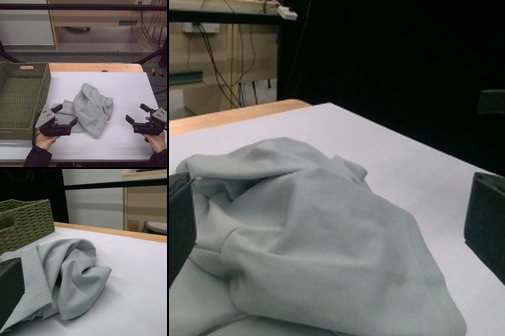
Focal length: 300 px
greater camera distance (point column 386, row 314, point column 269, row 105) = Point column 269, row 105
the garment seen at column 308, row 237 range from camera = 0.20 m
distance from camera to point column 276, row 242 = 0.19 m
point column 264, row 252 depth (from camera) = 0.19 m
point column 358, row 240 distance from lens = 0.21 m
point column 321, row 90 z distance from camera = 1.25 m
point column 207, row 307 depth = 0.21 m
